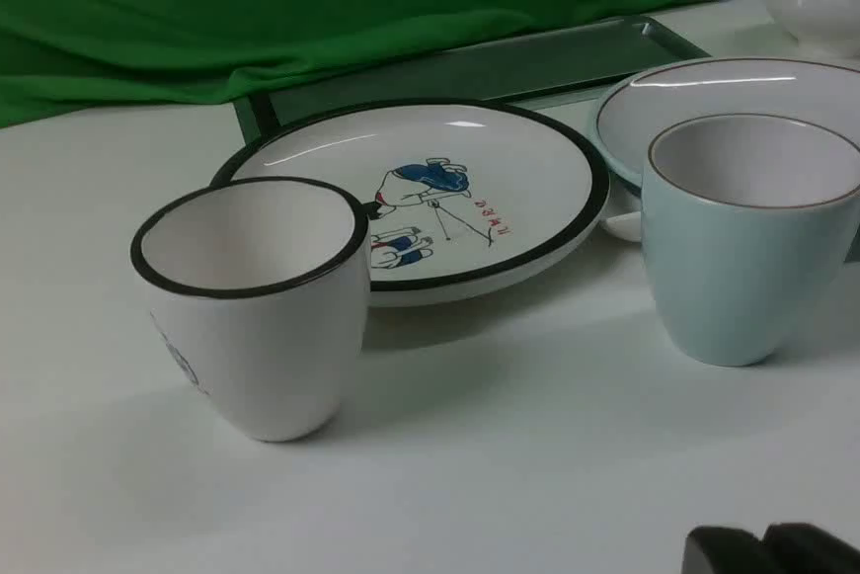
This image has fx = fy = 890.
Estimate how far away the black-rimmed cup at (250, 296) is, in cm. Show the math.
Actual span: about 9.2 cm
Edges: (247, 179), (255, 438)
Apparent span = sqrt((255 - 247)^2 + (438 - 179)^2) = 259 px
Distance = focal length * actual span / apparent span = 890 * 9.2 / 259 = 31.6 cm
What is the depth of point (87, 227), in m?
0.460
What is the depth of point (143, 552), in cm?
28.8
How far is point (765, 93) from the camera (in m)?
0.499
